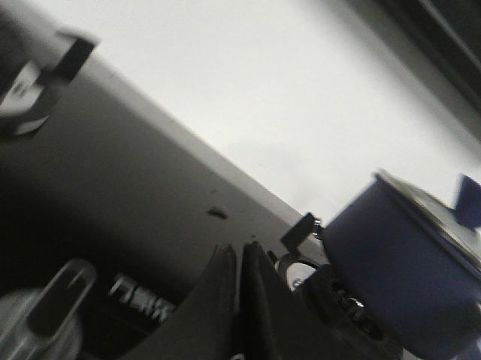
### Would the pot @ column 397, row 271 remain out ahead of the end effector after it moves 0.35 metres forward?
no

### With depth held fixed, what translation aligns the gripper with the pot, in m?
right 0.124; down 0.106

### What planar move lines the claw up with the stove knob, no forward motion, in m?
left 0.097; down 0.065

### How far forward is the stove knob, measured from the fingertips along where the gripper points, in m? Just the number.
0.053

